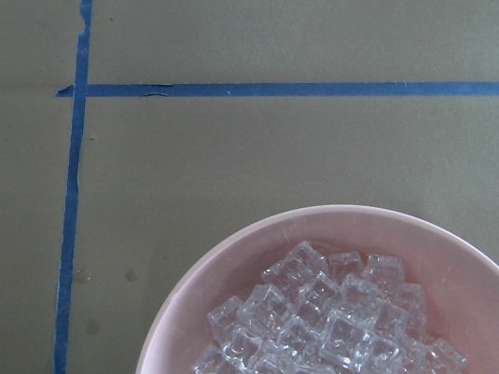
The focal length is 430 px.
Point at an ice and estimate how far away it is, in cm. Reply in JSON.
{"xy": [222, 318], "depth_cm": 26.8}
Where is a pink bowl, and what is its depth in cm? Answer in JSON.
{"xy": [458, 276], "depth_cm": 22.3}
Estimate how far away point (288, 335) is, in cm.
25.4
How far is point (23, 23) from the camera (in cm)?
34.7
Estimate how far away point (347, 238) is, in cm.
24.7
